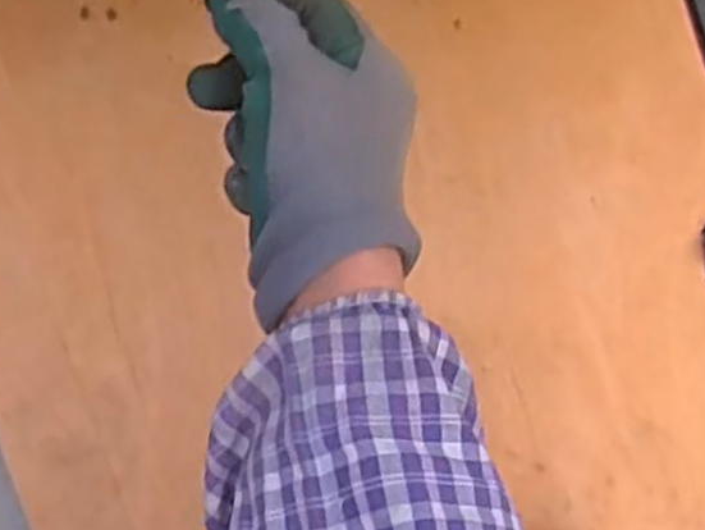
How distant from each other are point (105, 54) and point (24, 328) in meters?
0.185

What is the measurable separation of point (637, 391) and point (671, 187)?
14.1 centimetres

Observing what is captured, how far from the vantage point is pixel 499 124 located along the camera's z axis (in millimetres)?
670

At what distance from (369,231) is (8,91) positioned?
40.2 centimetres

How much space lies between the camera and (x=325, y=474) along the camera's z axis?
0.327 meters

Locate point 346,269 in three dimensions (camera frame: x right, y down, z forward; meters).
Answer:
(-0.002, 0.002, 0.369)

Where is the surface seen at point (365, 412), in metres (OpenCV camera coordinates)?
(0.005, 0.050, 0.330)

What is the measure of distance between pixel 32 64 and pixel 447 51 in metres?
0.268

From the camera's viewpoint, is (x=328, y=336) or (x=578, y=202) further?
(x=578, y=202)

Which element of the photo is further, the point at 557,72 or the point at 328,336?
the point at 557,72

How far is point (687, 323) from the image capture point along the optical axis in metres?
0.659

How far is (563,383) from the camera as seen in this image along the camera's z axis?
26.04 inches

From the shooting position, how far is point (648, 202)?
67.0 cm

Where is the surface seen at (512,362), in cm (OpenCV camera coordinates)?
(11.0, 6.7, 66.5)

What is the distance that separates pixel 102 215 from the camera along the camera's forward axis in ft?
2.204

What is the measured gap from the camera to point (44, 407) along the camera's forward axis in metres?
0.676

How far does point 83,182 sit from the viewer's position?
0.674 metres

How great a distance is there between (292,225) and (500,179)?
0.324 metres

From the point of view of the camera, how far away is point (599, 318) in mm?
664
